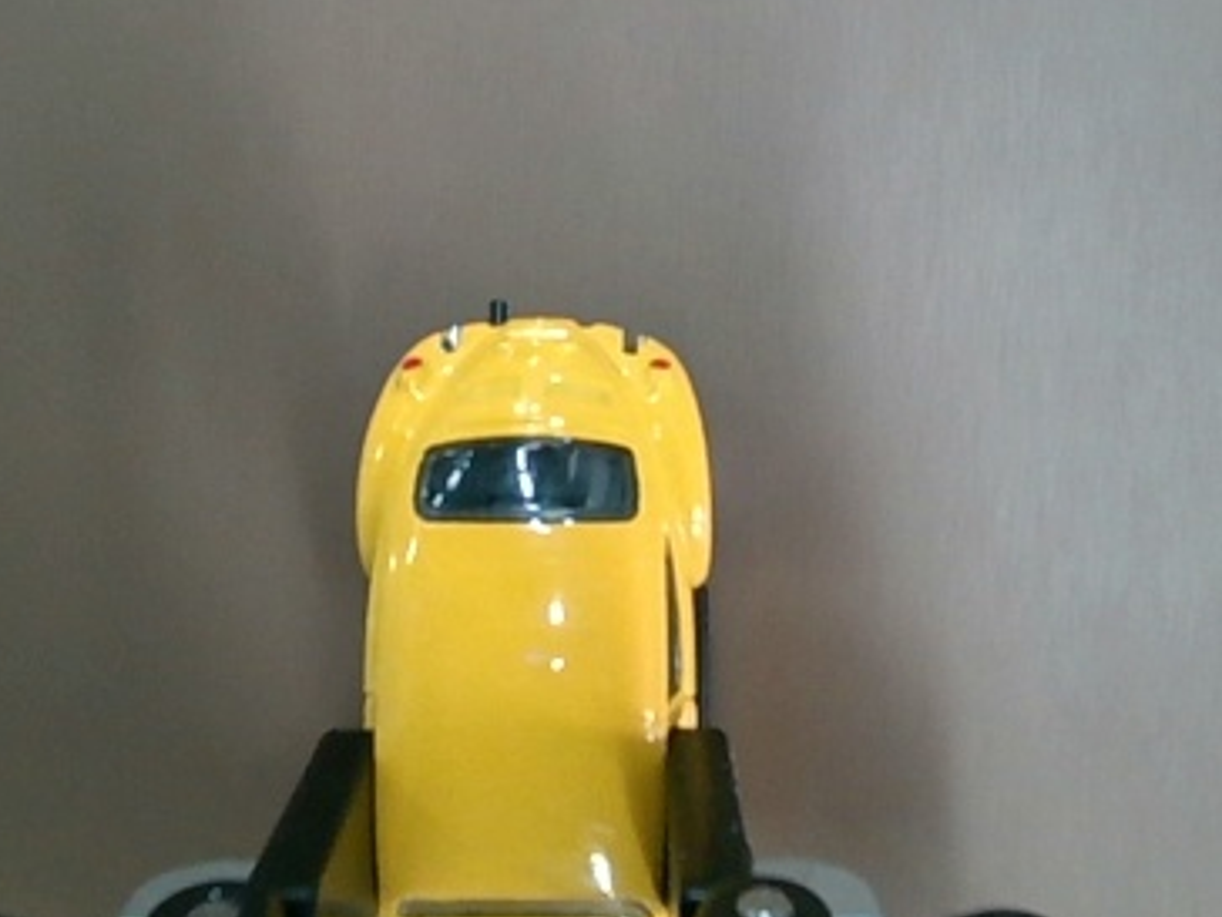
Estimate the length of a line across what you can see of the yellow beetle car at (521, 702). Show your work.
Physical size ≈ 3.9 cm
Edge pixels: (367, 700), (696, 706)
Size in the image = sqrt((696 - 367)^2 + (706 - 700)^2) = 329 px
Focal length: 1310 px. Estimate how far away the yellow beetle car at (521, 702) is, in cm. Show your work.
Depth = focal length * physical size / size in the image = 1310 * 3.9 / 329 = 15.5 cm
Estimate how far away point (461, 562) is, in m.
0.146
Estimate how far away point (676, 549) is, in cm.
15.3
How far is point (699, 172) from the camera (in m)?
0.186
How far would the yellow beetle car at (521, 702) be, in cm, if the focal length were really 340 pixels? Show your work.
Depth = focal length * physical size / size in the image = 340 * 3.9 / 329 = 4.0 cm
